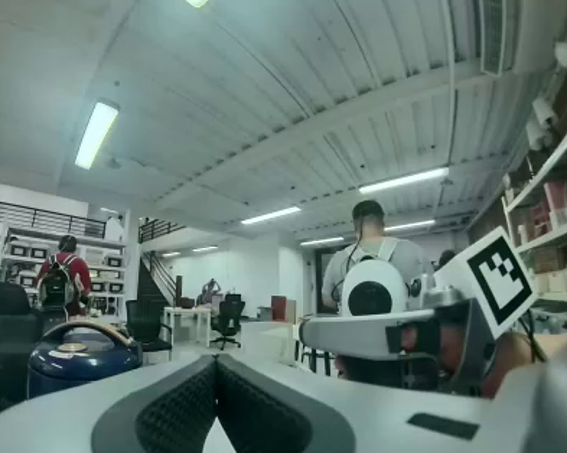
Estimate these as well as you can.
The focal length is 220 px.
camera to the spot at (25,341) distance pls
Reply in plain English. -> Close to 0.51 metres.
Say how far the spot at (318,144) is from the rice cooker at (82,354). Reply in plain English. -> Roughly 2.96 metres in a straight line.
Tell me the distance from the viewpoint to the spot at (329,162). Reply in plain English. -> The spot at (329,162) sits about 3.22 metres away.
How distant is the spot at (329,162) from the spot at (25,341)? Reply in plain English. -> About 3.67 metres apart.
Let me know the depth of the rice cooker at (82,354). Reply in plain English. -> It's roughly 0.25 metres from the lens.
